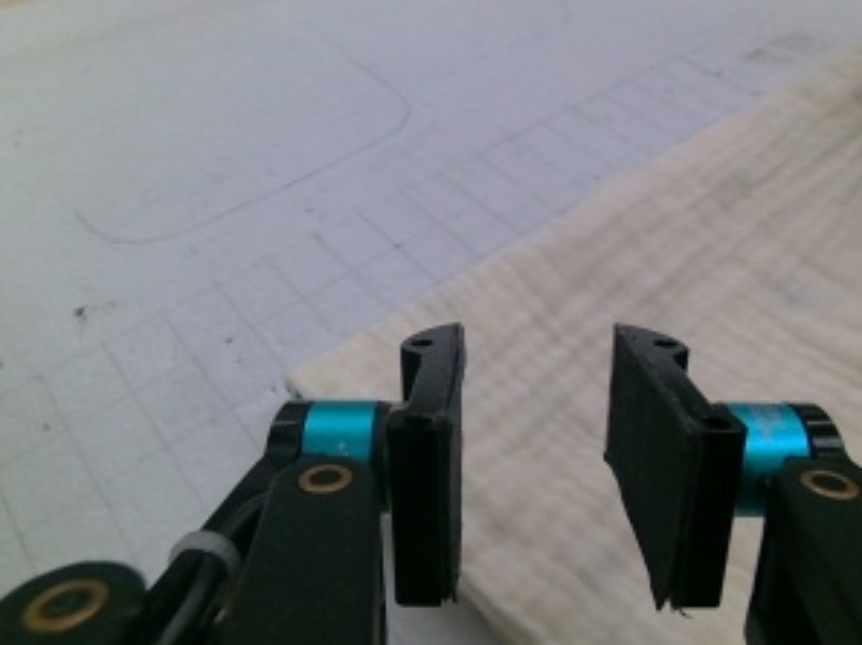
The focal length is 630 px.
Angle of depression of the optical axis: 50 deg
